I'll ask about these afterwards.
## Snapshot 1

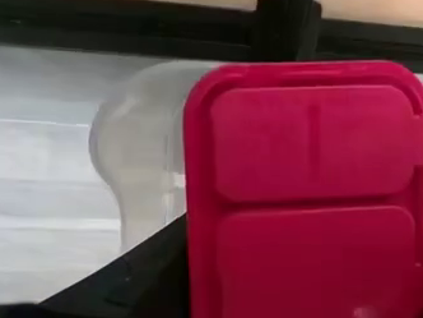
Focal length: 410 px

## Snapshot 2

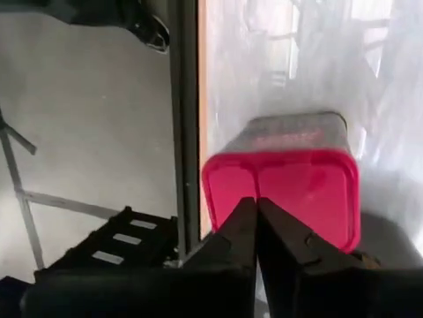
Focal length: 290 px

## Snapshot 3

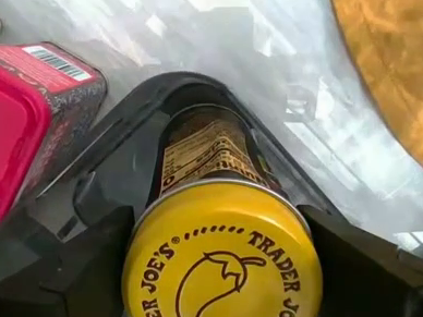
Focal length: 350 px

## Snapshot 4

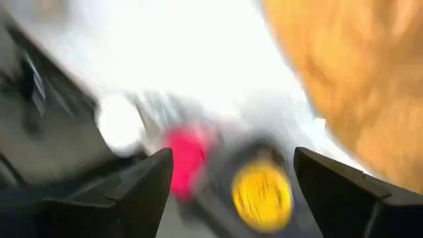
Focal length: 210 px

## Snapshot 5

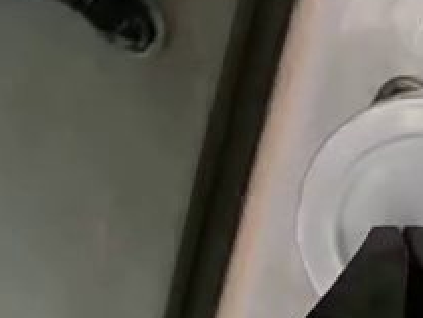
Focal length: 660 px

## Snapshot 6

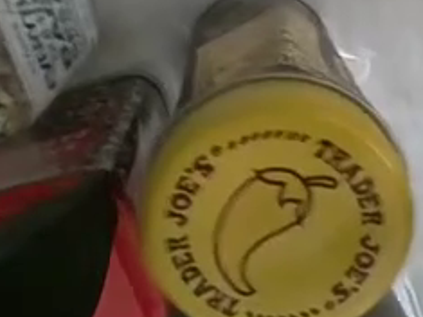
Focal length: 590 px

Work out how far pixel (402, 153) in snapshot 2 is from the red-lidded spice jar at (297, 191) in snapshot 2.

It's about 3.9in.

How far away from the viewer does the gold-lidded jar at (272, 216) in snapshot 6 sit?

About 4.1in from the camera.

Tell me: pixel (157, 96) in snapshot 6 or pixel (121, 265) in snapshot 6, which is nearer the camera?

Pixel (121, 265) in snapshot 6 is in front.

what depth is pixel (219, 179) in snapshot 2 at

That's 4.9in.

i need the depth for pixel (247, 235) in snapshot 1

It's 2.8in away.

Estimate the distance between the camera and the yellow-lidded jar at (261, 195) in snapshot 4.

Depth: 7.3in.

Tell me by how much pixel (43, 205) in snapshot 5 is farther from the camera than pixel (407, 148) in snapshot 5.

by 47.1in

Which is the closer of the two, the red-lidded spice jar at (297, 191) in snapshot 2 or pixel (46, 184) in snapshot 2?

The red-lidded spice jar at (297, 191) in snapshot 2 is closer to the camera.

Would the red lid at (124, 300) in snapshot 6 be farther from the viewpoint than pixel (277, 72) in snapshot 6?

Yes.

